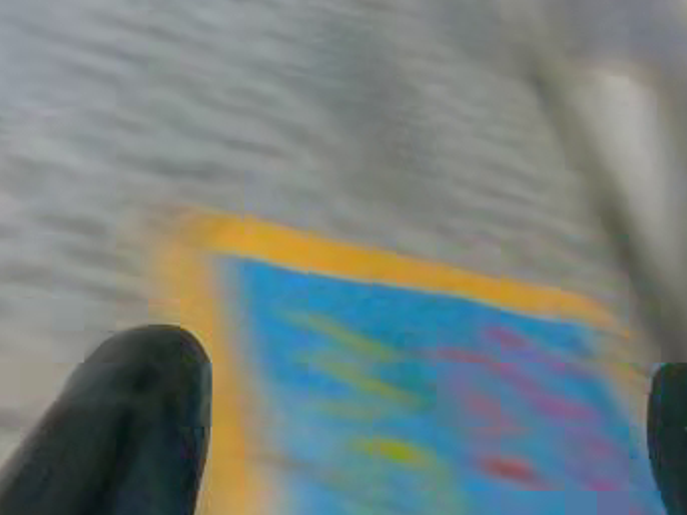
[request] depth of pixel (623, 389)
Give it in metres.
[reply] Roughly 0.274 m.
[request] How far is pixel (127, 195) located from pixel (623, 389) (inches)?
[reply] Roughly 6.9 in.
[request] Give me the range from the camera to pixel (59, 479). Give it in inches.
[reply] Roughly 2.6 in.
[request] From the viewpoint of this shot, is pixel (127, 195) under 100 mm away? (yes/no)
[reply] No.
